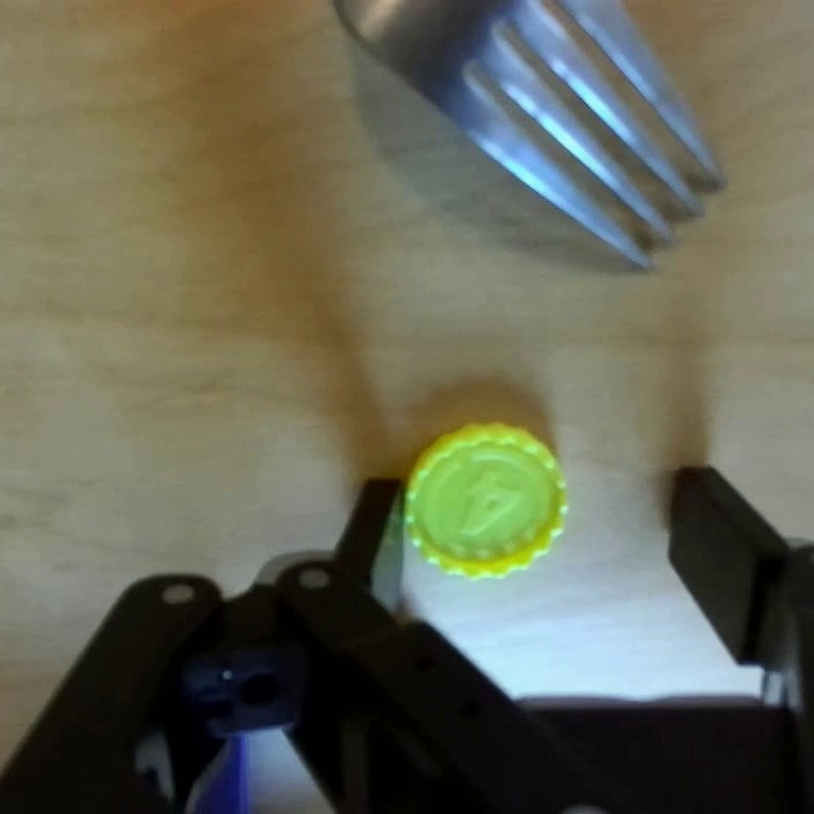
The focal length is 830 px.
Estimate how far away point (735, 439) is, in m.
0.163
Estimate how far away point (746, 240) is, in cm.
14.7
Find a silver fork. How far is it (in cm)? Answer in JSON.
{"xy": [554, 106], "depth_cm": 12.4}
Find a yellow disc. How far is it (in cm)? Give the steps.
Pixel: (485, 499)
Edge pixels: (403, 501), (566, 501)
Size in the image = 566 - 403 = 163 px
Actual size: about 3.1 cm
Distance from the camera = focal length * actual size / size in the image = 830 * 3.1 / 163 = 15.8 cm
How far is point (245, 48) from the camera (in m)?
0.129
